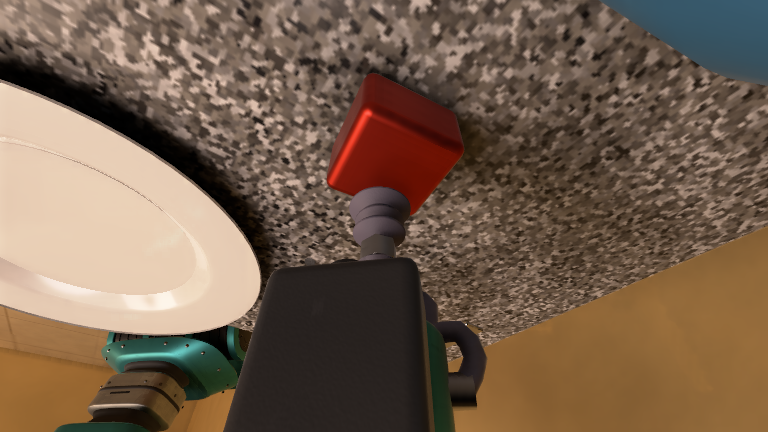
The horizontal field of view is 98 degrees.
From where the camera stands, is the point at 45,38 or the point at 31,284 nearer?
the point at 45,38

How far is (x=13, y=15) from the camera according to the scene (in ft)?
0.455

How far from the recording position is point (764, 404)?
14.69 inches

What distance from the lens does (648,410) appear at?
453 millimetres

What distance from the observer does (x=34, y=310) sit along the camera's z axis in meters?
0.289

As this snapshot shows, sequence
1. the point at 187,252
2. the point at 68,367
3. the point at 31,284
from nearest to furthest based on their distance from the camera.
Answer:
1. the point at 187,252
2. the point at 31,284
3. the point at 68,367

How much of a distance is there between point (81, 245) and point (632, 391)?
661 millimetres

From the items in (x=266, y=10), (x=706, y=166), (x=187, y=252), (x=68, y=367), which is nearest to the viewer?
(x=266, y=10)

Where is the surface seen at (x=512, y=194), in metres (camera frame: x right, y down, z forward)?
(0.080, -0.013, 0.207)

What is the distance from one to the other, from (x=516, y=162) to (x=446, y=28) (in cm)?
8.5

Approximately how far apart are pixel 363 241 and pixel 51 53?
166mm

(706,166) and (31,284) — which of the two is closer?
(706,166)

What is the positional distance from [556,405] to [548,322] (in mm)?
136

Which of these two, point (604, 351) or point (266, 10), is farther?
point (604, 351)

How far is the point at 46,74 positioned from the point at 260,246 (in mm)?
144

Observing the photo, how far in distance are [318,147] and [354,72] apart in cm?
4.7

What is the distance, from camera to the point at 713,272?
0.456m

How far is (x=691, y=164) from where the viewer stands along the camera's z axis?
189 millimetres

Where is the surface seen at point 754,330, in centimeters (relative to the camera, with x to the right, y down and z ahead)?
(44.7, 13.8, 40.3)

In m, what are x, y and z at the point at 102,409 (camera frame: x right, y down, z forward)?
(-0.443, 0.305, 0.525)

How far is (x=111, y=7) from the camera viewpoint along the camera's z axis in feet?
0.446

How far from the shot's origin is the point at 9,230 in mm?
231

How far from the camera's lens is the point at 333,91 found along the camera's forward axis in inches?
6.33
